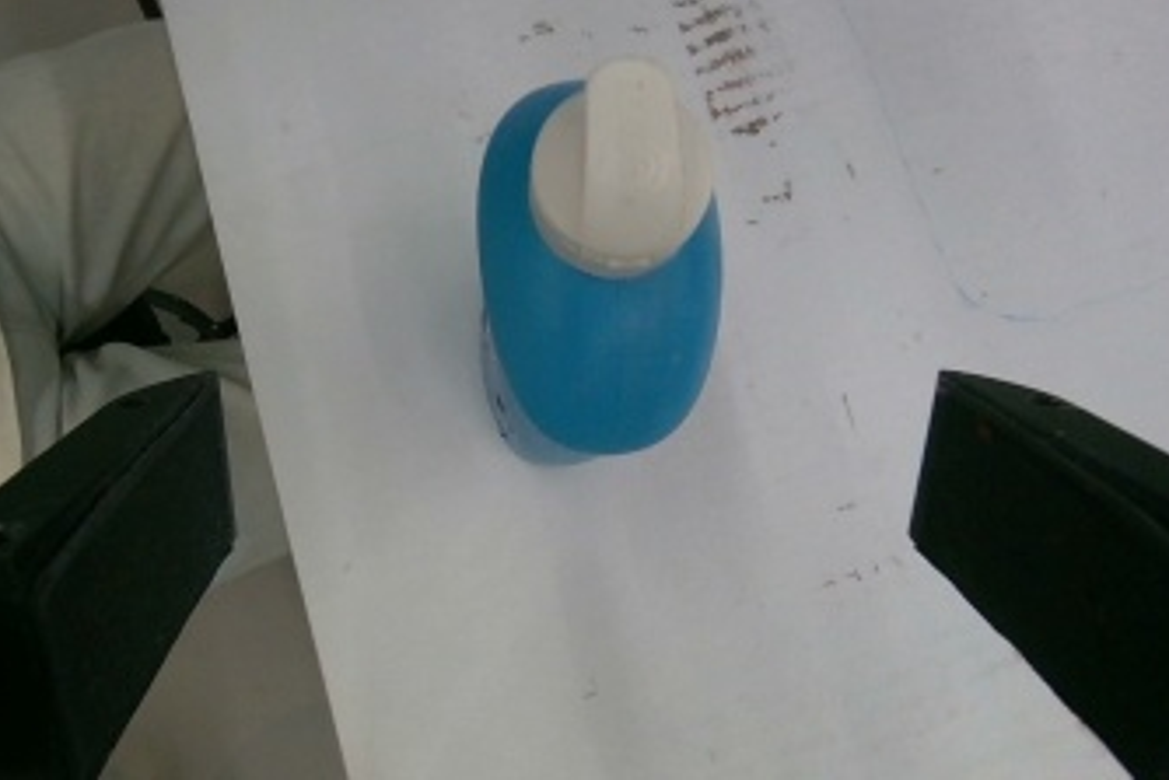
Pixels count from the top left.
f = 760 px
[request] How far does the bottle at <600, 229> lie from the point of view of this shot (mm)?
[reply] Around 130 mm
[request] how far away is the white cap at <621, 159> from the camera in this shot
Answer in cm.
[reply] Around 12.5 cm
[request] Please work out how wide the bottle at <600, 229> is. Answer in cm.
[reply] Around 4.9 cm
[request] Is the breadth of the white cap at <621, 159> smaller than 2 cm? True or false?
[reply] False
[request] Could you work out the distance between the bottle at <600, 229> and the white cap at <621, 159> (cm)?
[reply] Around 1.2 cm
